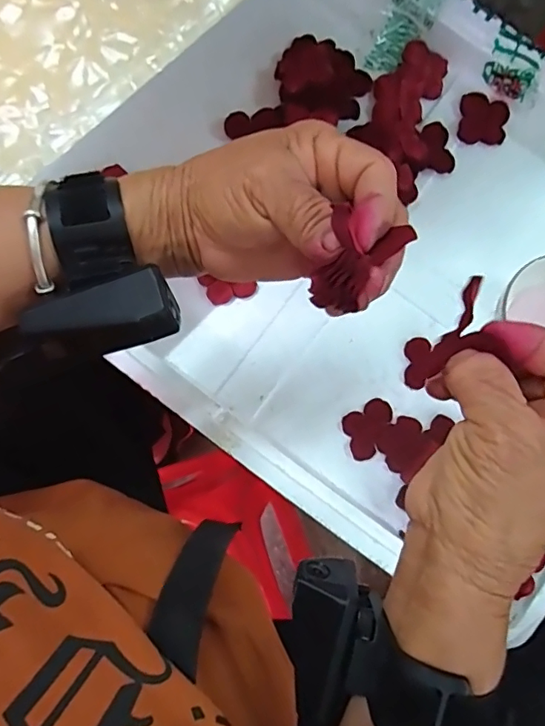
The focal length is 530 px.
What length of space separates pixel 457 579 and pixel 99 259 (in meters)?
0.214

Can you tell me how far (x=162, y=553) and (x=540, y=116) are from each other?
0.506 meters

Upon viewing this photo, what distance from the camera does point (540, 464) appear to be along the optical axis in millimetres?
193

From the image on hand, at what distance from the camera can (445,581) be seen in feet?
0.678

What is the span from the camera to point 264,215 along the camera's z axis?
24.0 cm

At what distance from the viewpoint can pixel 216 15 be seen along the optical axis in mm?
318

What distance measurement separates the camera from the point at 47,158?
0.304 meters

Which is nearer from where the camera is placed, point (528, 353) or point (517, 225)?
point (528, 353)

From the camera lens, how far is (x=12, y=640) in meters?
0.180

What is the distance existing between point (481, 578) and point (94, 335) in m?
0.196

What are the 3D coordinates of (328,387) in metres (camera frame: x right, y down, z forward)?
(0.051, 0.022, 0.488)

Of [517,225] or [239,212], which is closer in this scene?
[239,212]

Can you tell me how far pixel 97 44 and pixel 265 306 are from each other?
24.6 centimetres

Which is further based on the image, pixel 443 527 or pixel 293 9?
pixel 293 9

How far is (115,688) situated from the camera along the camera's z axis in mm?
189

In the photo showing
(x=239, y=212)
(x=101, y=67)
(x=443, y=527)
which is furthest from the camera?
(x=101, y=67)

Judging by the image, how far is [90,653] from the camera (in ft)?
0.649

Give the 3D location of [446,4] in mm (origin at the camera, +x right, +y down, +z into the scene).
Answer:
(159, -329, 485)

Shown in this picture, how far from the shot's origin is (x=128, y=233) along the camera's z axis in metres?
0.266

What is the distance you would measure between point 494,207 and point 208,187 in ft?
1.211

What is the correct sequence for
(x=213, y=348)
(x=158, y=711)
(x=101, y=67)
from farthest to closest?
1. (x=213, y=348)
2. (x=101, y=67)
3. (x=158, y=711)

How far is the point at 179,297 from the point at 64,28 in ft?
0.759

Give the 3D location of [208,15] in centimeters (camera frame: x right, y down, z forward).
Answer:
(-3.8, -20.6, 31.7)
